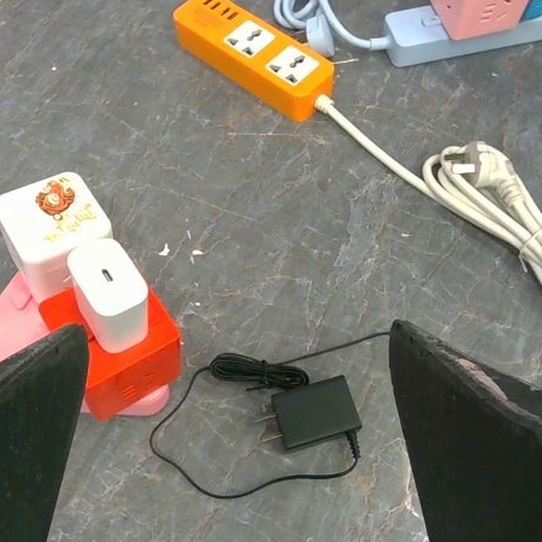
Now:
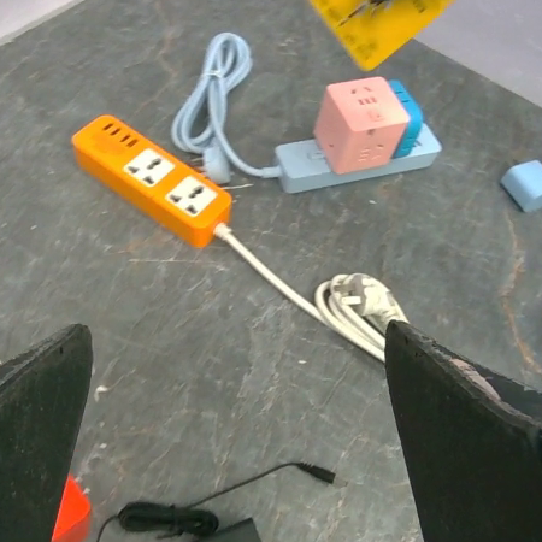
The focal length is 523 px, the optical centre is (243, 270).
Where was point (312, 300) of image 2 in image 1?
[419, 174]
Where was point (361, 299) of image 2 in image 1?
[476, 167]
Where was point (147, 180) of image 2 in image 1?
[247, 50]
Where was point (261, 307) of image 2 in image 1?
[363, 180]
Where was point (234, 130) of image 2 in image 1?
[340, 5]
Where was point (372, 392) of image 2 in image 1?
[483, 269]
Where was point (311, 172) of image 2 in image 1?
[424, 40]
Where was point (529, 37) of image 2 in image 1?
out of view
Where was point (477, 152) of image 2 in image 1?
out of view
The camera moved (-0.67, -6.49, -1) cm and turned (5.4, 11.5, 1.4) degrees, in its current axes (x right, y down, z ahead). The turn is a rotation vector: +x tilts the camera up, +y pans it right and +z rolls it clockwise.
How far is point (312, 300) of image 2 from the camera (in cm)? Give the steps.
Same point in image 1: (419, 174)
Lens distortion: small
With the camera's turn undone = (419, 174) rotated by (-5.4, -11.5, -1.4) degrees = (305, 225)
Parallax in y = 225 - 300 = -75 px
Pixels from centre = 225 - 270 = -45 px
Depth = (focal length * move down - pixels from centre * move ahead) / parallax = (523 * (-6.49) - (-45) * (-1)) / (-75) = (-3394.27 - 45) / (-75) = -3439.27 / (-75) = 45.9 cm
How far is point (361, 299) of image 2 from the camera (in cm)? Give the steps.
Same point in image 1: (476, 167)
Lens distortion: small
With the camera's turn undone = (476, 167) rotated by (-5.4, -11.5, -1.4) degrees = (355, 218)
Parallax in y = 218 - 299 = -81 px
Pixels from centre = 218 - 270 = -52 px
Depth = (focal length * move down - pixels from centre * move ahead) / parallax = (523 * (-6.49) - (-52) * (-1)) / (-81) = (-3394.27 - 52) / (-81) = -3446.27 / (-81) = 42.5 cm
